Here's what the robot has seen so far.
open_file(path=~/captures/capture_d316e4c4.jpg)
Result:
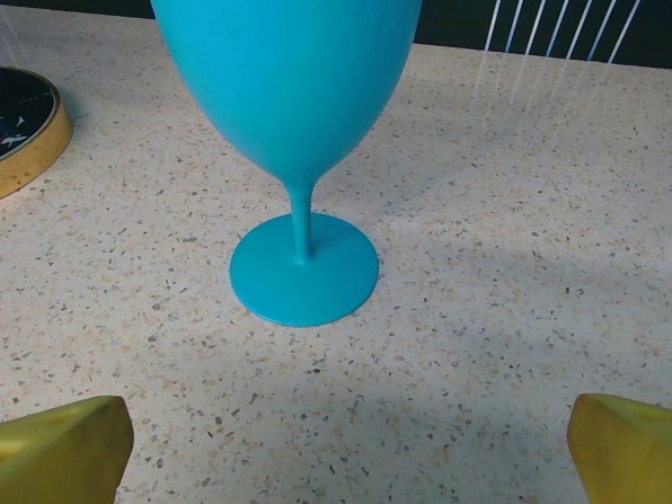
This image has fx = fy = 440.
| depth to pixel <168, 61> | 15.0 inches. |
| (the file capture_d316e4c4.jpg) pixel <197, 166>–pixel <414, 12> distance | 7.6 inches. |
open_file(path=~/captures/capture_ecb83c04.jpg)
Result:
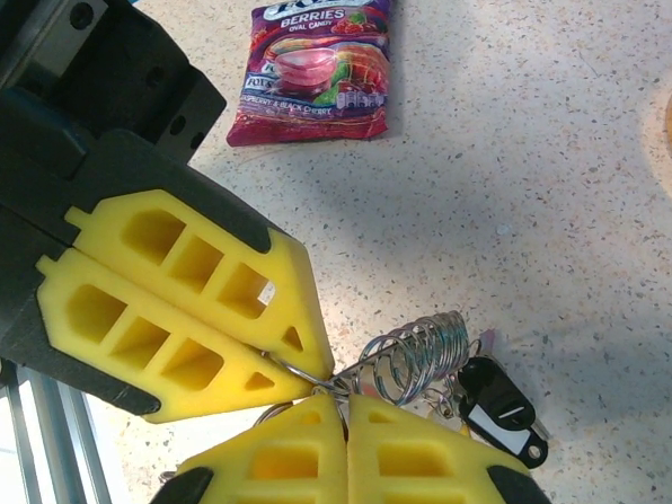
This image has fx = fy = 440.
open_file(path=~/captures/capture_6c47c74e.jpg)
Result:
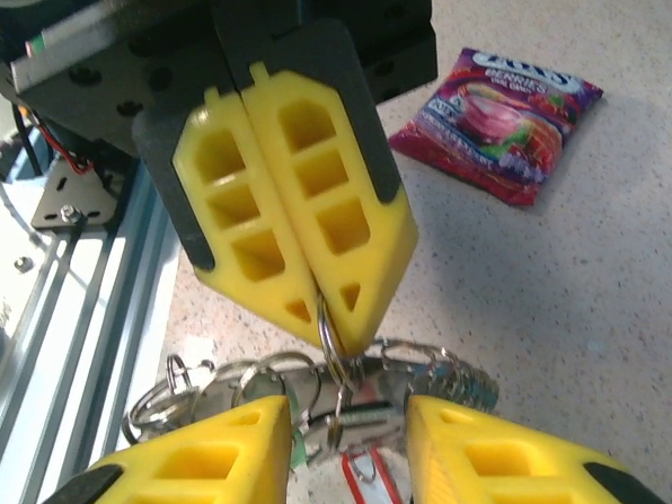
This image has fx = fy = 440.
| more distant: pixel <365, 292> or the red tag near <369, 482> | The red tag near <369, 482>. |
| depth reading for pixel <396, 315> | 11.7 inches. |
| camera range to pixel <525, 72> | 14.9 inches. |
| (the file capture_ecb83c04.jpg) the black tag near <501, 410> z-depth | 9.0 inches. |
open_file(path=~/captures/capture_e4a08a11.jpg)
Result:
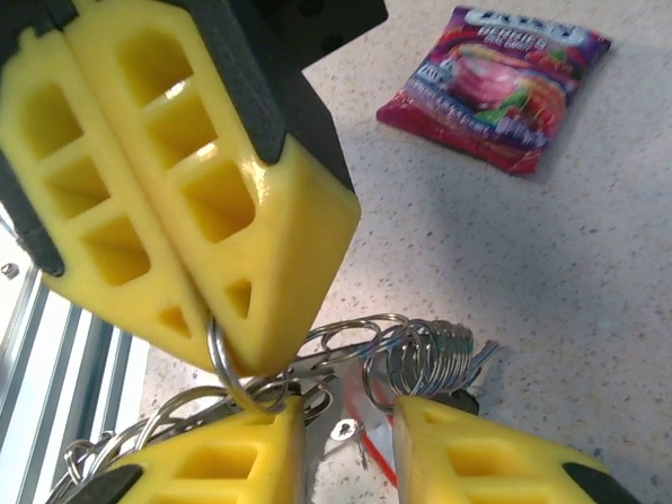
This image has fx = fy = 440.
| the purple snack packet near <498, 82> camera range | 12.8 inches. |
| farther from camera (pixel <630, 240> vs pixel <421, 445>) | Pixel <630, 240>. |
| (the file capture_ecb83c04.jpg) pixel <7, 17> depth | 3.5 inches. |
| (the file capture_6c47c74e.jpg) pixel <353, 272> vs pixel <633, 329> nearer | Pixel <353, 272>. |
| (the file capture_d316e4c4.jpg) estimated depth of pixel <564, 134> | 12.3 inches. |
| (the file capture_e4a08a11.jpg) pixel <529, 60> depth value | 12.8 inches. |
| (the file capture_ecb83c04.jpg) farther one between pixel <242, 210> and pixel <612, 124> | Pixel <612, 124>. |
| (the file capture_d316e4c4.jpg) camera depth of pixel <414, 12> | 4.8 inches. |
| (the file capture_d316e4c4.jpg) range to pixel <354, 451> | 6.4 inches. |
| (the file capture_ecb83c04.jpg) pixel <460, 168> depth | 11.9 inches. |
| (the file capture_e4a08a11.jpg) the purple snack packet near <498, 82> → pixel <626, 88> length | 4.3 inches. |
